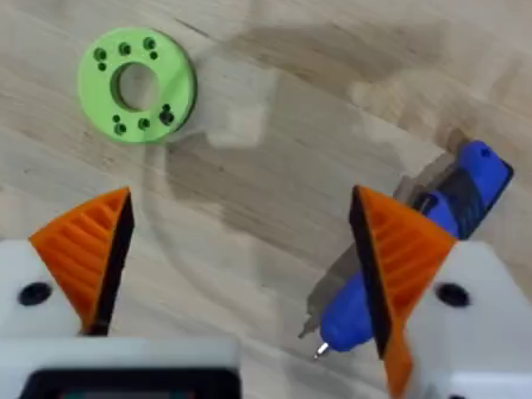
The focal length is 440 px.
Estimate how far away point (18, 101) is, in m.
0.353
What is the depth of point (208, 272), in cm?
38.7
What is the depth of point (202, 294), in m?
0.392
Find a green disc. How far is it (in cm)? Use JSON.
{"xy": [126, 47], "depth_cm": 33.1}
